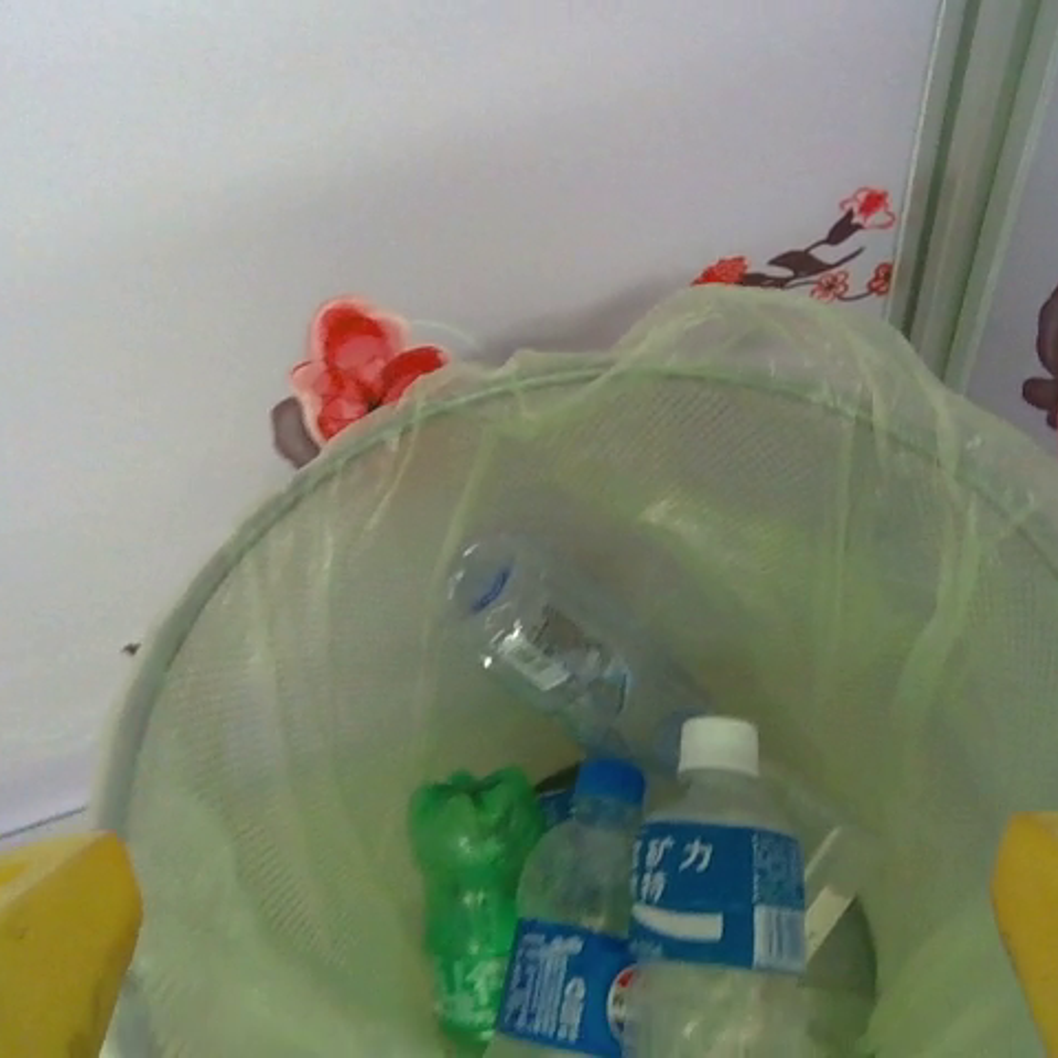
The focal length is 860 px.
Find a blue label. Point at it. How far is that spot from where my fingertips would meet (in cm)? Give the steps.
Where the fingertips would meet: at (562, 866), depth ≈ 9.3 cm
Blue label: at (719, 891), depth ≈ 29.0 cm
Forward = object depth - fingertip depth = 29.0 - 9.3 = 19.7 cm
Right of the fingertips ≈ 5.7 cm
Down from the fingertips ≈ 8.6 cm
Straight-line distance = √(forward² + right² + down²) = √(19.7² + 5.7² + 8.6²) = 22.2 cm
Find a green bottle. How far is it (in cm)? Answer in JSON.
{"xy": [474, 827], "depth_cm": 37.3}
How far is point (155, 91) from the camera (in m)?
0.284
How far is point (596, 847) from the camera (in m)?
0.349
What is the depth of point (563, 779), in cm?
44.4
